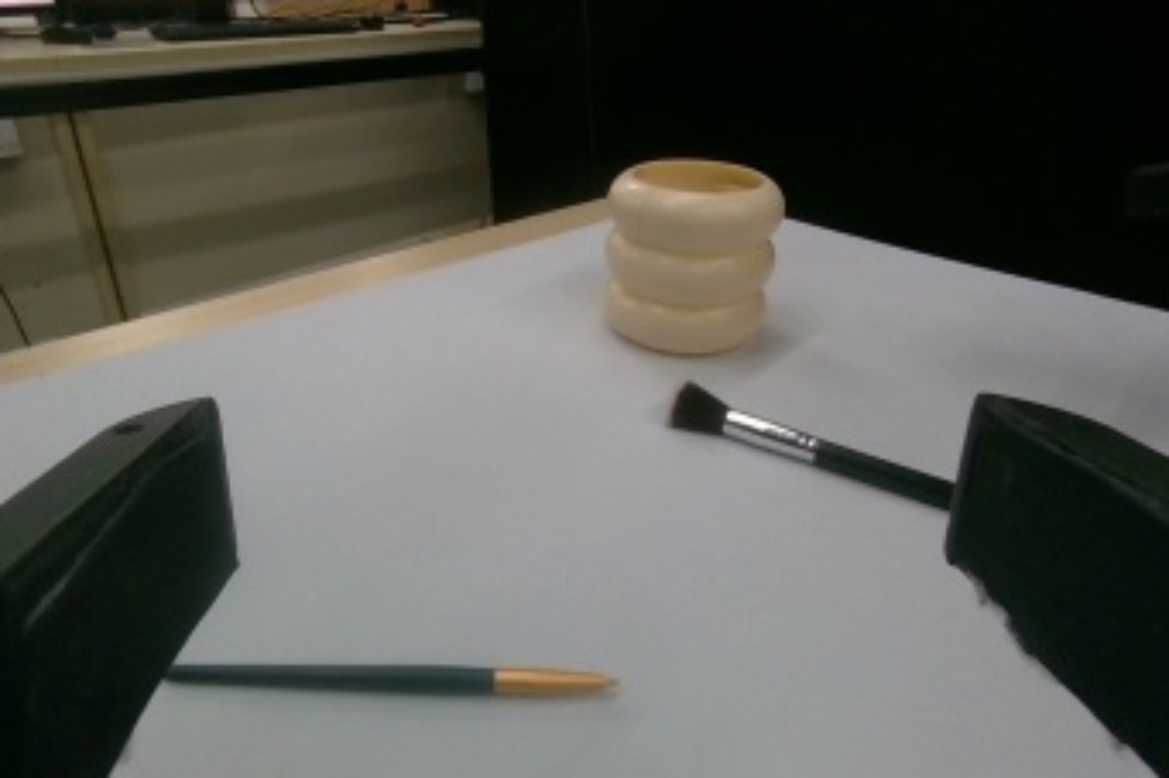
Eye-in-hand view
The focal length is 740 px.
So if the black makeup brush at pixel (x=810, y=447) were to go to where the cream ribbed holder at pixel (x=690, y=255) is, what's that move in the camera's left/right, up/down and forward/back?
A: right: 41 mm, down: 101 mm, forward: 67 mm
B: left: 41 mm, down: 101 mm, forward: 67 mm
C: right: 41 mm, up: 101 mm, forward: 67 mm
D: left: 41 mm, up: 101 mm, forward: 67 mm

D: left: 41 mm, up: 101 mm, forward: 67 mm

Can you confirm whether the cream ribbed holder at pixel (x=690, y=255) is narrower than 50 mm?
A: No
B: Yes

A: No

